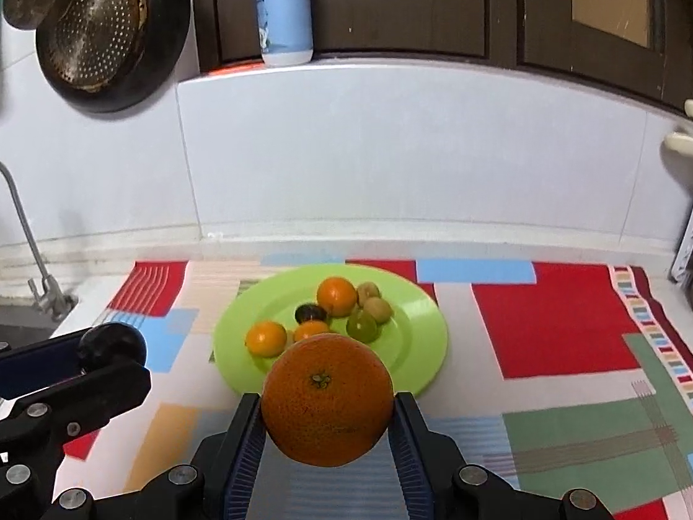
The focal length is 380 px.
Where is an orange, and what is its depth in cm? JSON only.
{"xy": [326, 406], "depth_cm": 9.8}
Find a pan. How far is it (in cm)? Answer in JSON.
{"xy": [109, 14], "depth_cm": 27.3}
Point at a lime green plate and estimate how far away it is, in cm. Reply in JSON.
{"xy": [412, 342], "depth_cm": 35.0}
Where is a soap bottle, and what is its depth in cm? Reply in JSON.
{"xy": [284, 37], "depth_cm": 34.2}
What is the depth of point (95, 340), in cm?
12.2
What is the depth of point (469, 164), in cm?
40.4
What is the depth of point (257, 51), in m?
0.399
